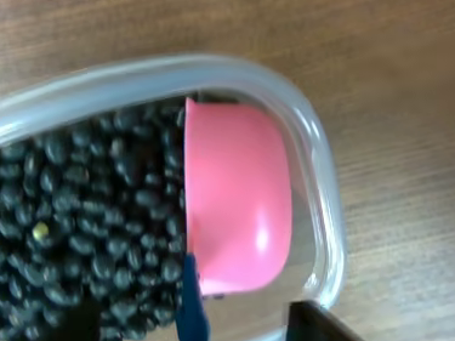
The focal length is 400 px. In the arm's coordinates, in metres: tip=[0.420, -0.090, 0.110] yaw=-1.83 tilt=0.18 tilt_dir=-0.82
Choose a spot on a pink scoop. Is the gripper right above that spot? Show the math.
Pink scoop: pixel (237, 172)
Going straight down, the gripper lands at: (188, 239)
Gap right in the picture ≈ 0.017 m
Gap up in the picture ≈ 0.023 m
Picture right, in the arm's axes = (cos(yaw), sin(yaw)) = (cos(-1.83), sin(-1.83)) = (-0.256, -0.967)
Picture up, in the arm's axes = (-sin(yaw), cos(yaw)) = (0.967, -0.256)
Move = gap right * picture right + gap up * picture up = 0.017 * (-0.256, -0.967) + 0.023 * (0.967, -0.256) = (0.018, -0.022) m
New position = tip + move = (0.420, -0.090) + (0.018, -0.022) = (0.438, -0.112) m
Distance to move = sqrt(0.018^2 + (-0.022)^2) = 0.028 m
Lined up (within 0.02 m)? 0.028 >= 0.02, so no
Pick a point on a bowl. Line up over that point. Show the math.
Bowl: pixel (108, 87)
Going straight down, the gripper lands at: (188, 239)
Gap right in the picture ≈ -0.025 m
Gap up in the picture ≈ 0.051 m
Picture right, in the arm's axes = (cos(yaw), sin(yaw)) = (cos(-1.83), sin(-1.83)) = (-0.256, -0.967)
Picture up, in the arm's axes = (-sin(yaw), cos(yaw)) = (0.967, -0.256)
Move = gap right * picture right + gap up * picture up = -0.025 * (-0.256, -0.967) + 0.051 * (0.967, -0.256) = (0.056, 0.011) m
New position = tip + move = (0.420, -0.090) + (0.056, 0.011) = (0.476, -0.079) m
Distance to move = sqrt(0.056^2 + 0.011^2) = 0.057 m
Lined up before the move (within 0.02 m)? 0.057 >= 0.02, so no
